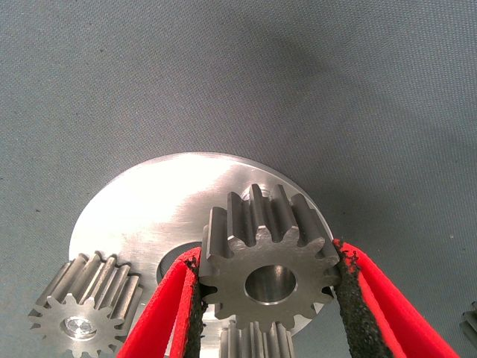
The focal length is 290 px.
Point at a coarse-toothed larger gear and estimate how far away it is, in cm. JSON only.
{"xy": [269, 260], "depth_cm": 7.8}
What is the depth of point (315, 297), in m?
0.086
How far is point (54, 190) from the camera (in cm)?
13.3
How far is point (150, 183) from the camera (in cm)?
12.6
